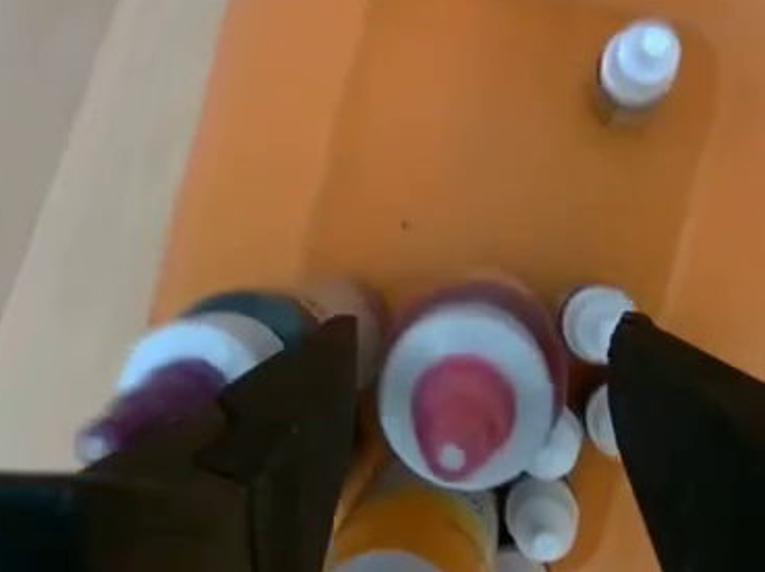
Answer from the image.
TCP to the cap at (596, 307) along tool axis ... 6 centimeters
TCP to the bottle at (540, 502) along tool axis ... 4 centimeters
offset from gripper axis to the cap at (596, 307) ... Right: 4 centimeters, down: 2 centimeters
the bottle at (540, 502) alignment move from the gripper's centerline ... Right: 2 centimeters, down: 7 centimeters
